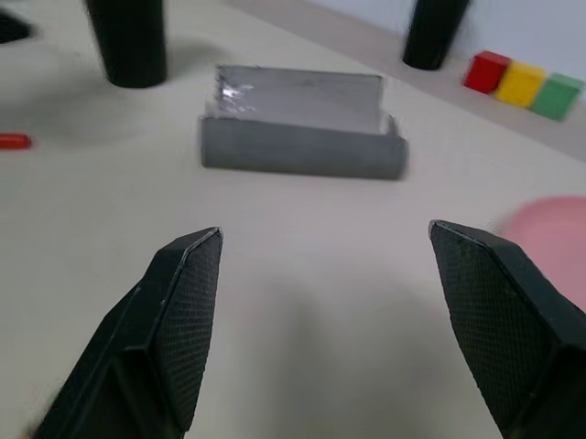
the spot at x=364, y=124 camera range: 12.9 inches
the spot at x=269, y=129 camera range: 10.0 inches
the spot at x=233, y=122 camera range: 9.8 inches
